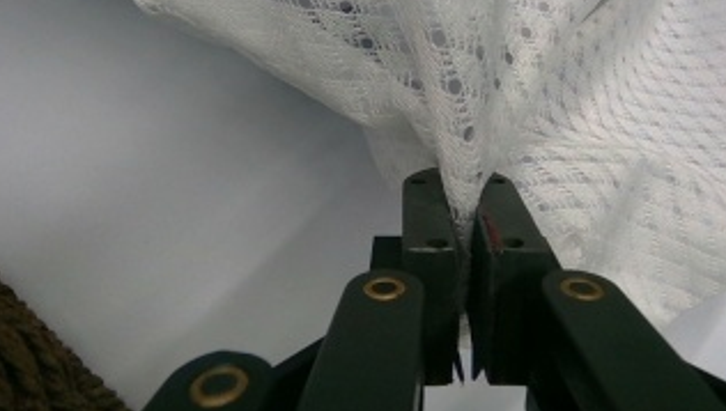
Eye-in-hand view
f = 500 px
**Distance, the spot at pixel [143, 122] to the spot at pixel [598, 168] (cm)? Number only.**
12.8

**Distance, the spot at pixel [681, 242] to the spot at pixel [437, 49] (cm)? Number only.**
8.8

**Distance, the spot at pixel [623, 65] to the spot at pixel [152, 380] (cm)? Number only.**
16.0

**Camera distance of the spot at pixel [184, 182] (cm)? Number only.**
14.5

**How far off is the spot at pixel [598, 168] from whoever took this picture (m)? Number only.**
0.129

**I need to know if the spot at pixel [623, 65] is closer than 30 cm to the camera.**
Yes

